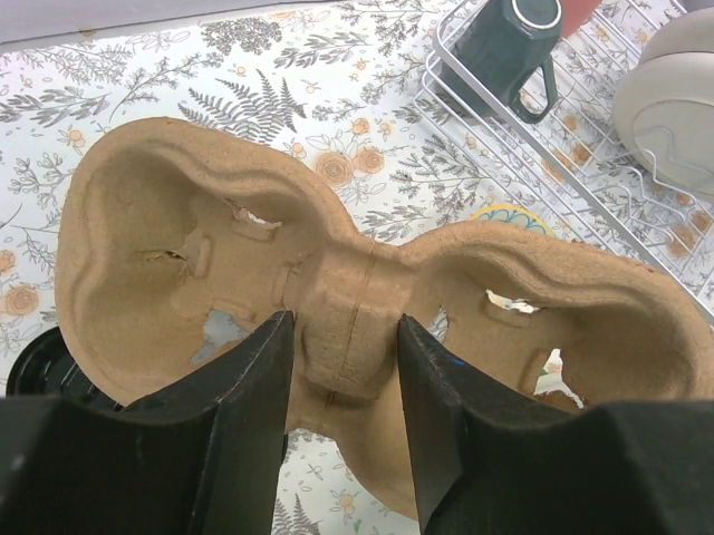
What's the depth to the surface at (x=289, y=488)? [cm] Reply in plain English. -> The distance between the lens and the surface at (x=289, y=488) is 42 cm.
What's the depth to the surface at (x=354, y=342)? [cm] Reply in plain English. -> The distance between the lens and the surface at (x=354, y=342) is 14 cm.
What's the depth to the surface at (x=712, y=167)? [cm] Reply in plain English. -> The distance between the lens and the surface at (x=712, y=167) is 43 cm.
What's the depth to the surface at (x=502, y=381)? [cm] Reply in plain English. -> The distance between the lens and the surface at (x=502, y=381) is 17 cm.
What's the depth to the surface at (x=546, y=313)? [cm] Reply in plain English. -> The distance between the lens and the surface at (x=546, y=313) is 17 cm.
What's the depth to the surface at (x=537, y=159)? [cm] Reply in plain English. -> The distance between the lens and the surface at (x=537, y=159) is 50 cm.
